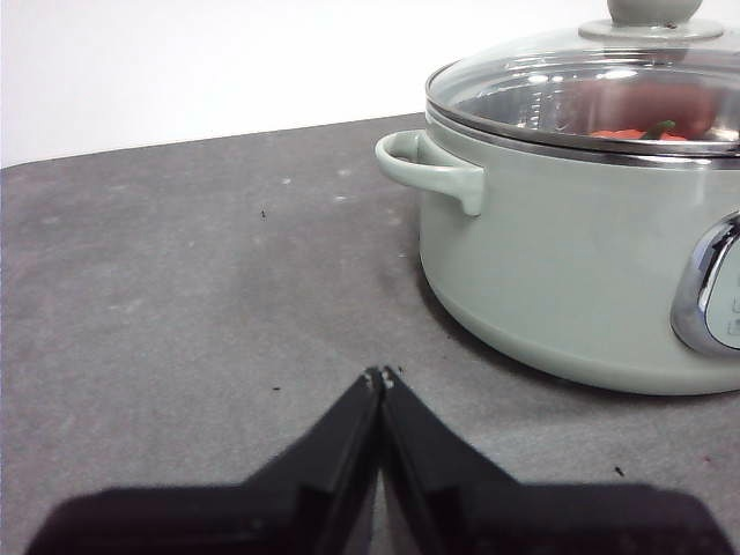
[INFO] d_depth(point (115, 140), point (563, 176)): 20.0 inches.
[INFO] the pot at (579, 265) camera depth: 9.2 inches.
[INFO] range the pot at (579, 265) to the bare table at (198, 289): 11.2 inches.
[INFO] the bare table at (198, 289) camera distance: 15.9 inches.
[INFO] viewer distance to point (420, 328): 13.5 inches.
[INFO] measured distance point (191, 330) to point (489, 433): 8.3 inches.
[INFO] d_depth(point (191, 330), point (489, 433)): 3.7 inches.
